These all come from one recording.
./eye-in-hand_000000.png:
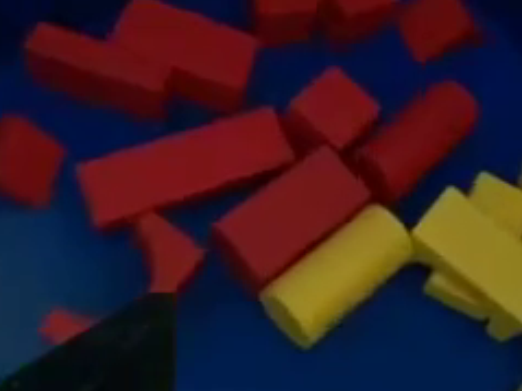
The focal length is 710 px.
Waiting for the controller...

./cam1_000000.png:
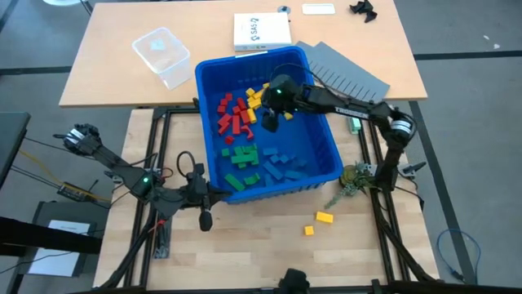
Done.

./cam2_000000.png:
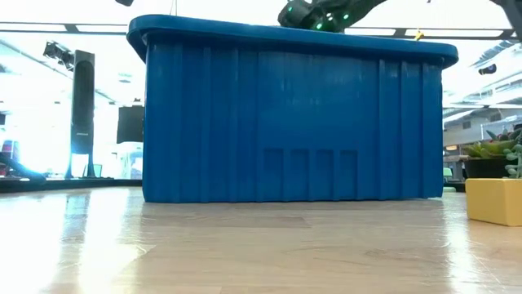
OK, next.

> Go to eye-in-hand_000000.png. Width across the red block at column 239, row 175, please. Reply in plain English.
I'd estimate 3.0 cm.
